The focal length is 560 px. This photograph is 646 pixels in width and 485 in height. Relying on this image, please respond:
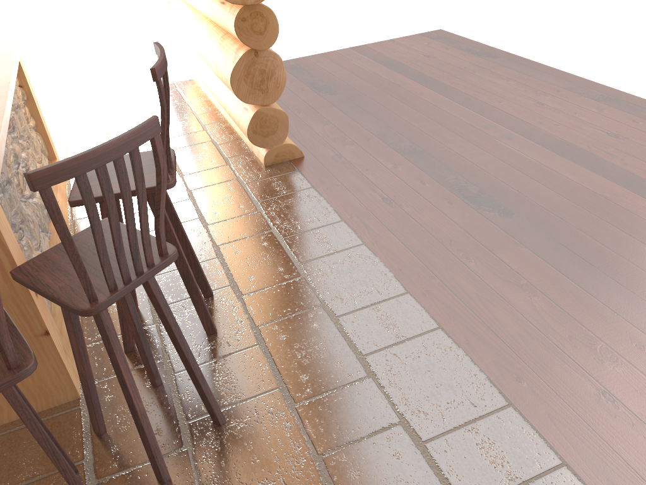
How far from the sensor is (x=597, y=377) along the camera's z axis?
7.71ft

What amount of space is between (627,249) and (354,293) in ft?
4.99

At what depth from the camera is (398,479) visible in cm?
204

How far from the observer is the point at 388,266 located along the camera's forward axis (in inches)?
122

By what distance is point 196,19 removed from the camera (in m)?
4.93

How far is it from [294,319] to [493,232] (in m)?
1.33

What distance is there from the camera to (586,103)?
15.8 ft

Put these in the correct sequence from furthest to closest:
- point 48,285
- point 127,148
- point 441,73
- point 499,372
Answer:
point 441,73 → point 499,372 → point 48,285 → point 127,148

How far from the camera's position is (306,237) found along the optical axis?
3430 mm

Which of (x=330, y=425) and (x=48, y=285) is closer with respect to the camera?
(x=48, y=285)

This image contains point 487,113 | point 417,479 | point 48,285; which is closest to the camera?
point 48,285

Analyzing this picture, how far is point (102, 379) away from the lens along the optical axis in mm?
2578

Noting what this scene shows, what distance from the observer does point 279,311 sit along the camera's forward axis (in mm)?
2870

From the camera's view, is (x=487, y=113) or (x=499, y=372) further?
(x=487, y=113)

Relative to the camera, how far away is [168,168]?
235 centimetres

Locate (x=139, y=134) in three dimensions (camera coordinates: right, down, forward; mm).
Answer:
(-505, -297, 1536)

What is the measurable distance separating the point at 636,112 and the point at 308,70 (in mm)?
3319

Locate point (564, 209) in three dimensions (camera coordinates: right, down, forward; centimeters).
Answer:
(149, -20, 345)

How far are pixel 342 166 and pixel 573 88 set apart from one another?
2.49 meters

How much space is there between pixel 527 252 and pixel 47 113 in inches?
195

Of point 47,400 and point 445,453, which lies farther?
point 47,400

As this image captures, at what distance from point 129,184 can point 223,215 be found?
218cm

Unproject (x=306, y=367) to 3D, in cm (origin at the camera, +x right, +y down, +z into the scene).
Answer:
(-7, 57, 253)
